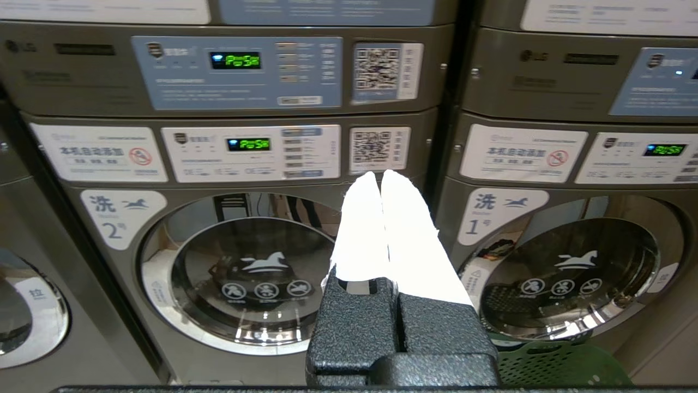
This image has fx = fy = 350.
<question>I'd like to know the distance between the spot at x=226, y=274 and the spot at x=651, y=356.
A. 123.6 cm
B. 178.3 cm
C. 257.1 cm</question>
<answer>A</answer>
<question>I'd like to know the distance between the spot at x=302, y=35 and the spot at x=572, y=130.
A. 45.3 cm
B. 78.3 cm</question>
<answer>A</answer>
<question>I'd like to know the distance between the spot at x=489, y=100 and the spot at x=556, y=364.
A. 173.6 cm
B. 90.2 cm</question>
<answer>B</answer>
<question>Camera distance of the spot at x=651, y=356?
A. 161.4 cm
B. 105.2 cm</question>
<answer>B</answer>
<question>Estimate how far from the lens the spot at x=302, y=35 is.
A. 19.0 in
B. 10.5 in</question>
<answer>A</answer>
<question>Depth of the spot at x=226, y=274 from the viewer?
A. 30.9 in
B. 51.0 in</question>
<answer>A</answer>
